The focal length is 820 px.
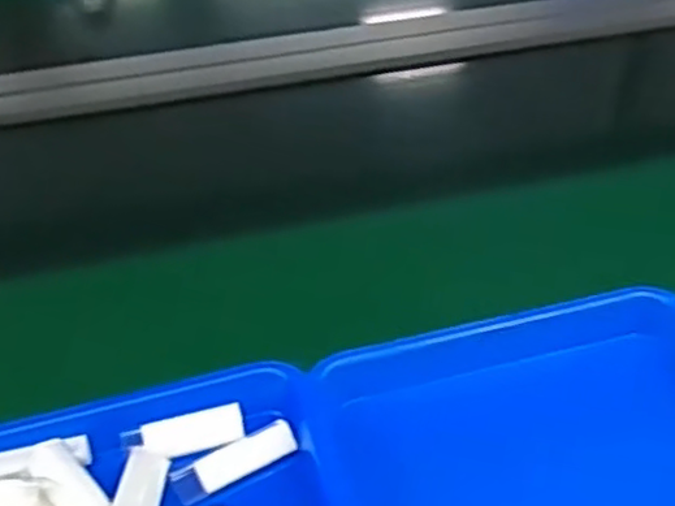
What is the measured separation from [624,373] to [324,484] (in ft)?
0.604

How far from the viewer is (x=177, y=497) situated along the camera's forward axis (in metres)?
0.432

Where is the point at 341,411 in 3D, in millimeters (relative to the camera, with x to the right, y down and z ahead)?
(3, 88, 448)

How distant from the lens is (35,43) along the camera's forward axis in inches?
56.03

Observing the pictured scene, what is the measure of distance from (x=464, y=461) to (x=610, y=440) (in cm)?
8.2

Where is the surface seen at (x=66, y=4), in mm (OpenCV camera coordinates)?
(-425, -387, 1399)

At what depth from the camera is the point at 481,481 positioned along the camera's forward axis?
420 mm

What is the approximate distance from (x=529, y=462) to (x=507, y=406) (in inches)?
1.33

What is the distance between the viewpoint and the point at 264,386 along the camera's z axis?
0.466m

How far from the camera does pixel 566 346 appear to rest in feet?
1.559

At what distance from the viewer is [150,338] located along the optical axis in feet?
2.912

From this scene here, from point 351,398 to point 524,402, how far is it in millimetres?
97

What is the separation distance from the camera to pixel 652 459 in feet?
1.389

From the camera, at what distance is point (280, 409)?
0.465 meters

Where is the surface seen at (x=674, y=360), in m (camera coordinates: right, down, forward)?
(0.197, 0.064, 0.465)

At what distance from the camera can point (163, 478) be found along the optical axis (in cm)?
44.5
